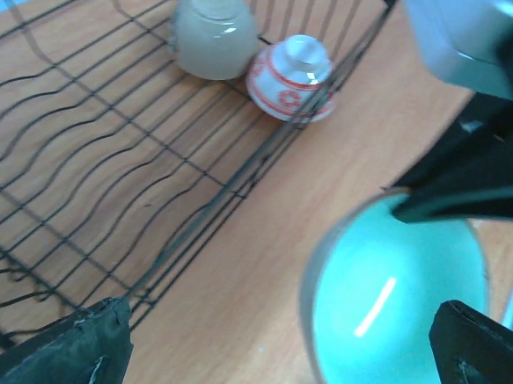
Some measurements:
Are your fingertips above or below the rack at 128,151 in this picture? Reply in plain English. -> In the picture, the fingertips are below the rack at 128,151.
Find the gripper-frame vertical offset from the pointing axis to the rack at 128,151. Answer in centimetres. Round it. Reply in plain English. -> The up/down move of the end effector in its own frame that lines it up with the rack at 128,151 is 5 centimeters down.
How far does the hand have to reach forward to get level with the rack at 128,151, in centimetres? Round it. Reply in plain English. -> 29 centimeters.
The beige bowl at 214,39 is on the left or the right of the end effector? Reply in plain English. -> Easy: left.
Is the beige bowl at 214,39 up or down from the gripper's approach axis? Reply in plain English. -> In the gripper's own frame, pointing straight at the beige bowl at 214,39 requires the gripper to move up.
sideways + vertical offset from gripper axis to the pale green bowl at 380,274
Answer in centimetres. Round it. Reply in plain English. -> The sideways and vertical offset from the gripper's axis to the pale green bowl at 380,274 is 6 centimeters to the right and 6 centimeters down.
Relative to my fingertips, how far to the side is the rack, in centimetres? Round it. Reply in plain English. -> Best guess: 17 centimeters to the left.
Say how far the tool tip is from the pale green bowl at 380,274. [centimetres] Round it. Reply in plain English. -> About 13 centimeters from the pale green bowl at 380,274.
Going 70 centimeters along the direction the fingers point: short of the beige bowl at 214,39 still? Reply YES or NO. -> NO
